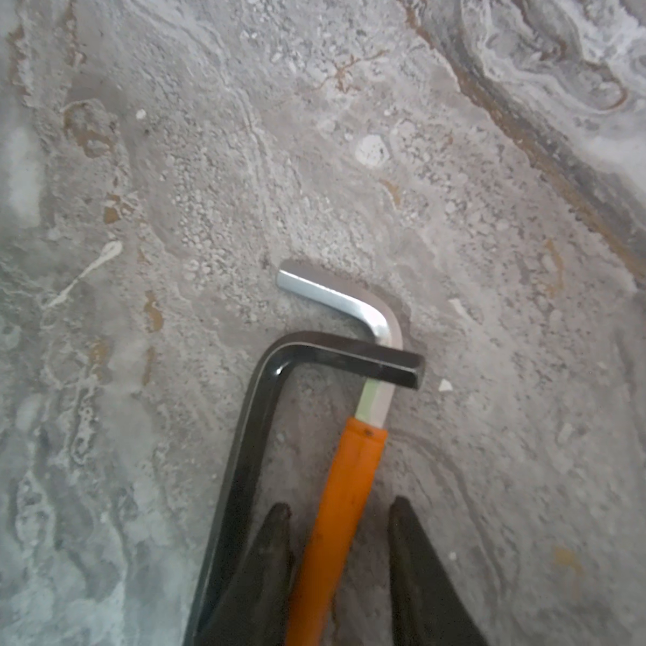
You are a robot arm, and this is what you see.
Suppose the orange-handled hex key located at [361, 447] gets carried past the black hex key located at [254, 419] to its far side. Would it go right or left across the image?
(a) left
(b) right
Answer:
(a)
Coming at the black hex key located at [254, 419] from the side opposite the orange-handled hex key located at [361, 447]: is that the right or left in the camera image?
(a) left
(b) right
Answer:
(a)
